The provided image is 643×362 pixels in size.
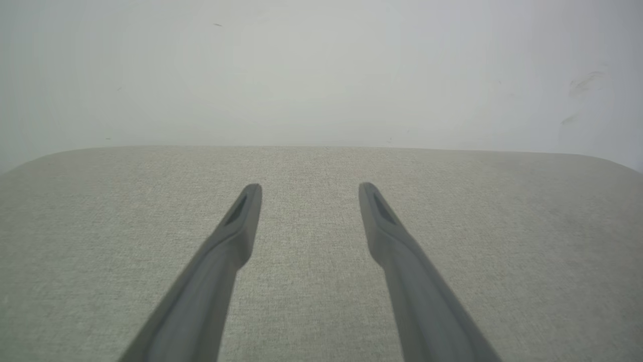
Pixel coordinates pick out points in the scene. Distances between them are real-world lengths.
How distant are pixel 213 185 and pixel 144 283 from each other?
13.0 centimetres

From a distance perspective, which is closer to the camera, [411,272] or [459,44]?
[411,272]

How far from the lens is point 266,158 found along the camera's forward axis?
1.194 feet

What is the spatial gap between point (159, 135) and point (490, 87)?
0.748 metres

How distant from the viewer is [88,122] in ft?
1.684

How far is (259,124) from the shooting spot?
54.5 cm

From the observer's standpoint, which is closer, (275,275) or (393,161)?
(275,275)

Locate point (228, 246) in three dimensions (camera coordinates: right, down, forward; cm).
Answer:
(-2.8, 2.3, 7.5)

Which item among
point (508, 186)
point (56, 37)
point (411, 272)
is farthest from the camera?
point (56, 37)

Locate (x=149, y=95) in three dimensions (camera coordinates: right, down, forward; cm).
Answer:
(-34.7, -15.3, 49.5)

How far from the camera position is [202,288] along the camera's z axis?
0.207 ft

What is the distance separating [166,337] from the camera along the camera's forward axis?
0.172 feet

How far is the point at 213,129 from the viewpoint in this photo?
1.777ft

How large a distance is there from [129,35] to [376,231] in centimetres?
57.6

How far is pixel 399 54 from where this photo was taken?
1.632 feet

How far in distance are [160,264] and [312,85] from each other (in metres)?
0.422

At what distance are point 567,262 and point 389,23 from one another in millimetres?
455

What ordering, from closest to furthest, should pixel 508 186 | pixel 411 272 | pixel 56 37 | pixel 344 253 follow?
pixel 411 272
pixel 344 253
pixel 508 186
pixel 56 37

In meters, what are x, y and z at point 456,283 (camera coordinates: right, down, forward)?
(0.111, 0.092, 0.198)

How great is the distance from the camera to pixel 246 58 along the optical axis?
1.560ft

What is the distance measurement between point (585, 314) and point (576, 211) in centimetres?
16.2

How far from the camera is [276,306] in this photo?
6.87 inches

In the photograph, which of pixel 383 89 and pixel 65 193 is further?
pixel 383 89
